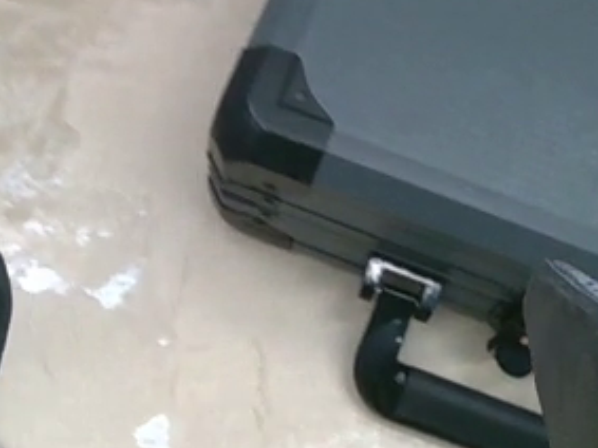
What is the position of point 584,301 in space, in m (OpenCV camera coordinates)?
(0.037, 0.010, 0.120)

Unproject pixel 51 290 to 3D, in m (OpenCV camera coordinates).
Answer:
(-0.117, 0.031, 0.441)

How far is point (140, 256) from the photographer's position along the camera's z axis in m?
0.450

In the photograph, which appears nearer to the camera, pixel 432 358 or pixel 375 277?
pixel 375 277

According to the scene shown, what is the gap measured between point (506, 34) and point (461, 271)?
4.09 inches

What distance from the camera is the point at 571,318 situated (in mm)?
124

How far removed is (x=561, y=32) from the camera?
391 mm

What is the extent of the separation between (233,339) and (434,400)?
0.321 feet

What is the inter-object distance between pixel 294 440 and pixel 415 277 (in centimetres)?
9.5

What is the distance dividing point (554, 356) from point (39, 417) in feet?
1.102

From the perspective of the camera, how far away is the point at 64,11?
1.597 feet

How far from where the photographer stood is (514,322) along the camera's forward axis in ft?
1.323

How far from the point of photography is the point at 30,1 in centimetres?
48.6

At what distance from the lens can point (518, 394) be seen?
44.7 cm

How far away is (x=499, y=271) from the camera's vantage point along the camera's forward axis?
37.9 centimetres

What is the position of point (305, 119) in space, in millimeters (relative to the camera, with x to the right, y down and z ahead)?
(3, -43, 365)

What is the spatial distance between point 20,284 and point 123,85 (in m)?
0.115

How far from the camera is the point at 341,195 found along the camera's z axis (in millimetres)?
367

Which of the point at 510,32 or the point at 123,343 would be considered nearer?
the point at 510,32

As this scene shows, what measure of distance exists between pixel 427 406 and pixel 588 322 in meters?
0.314

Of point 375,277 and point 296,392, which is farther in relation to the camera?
point 296,392
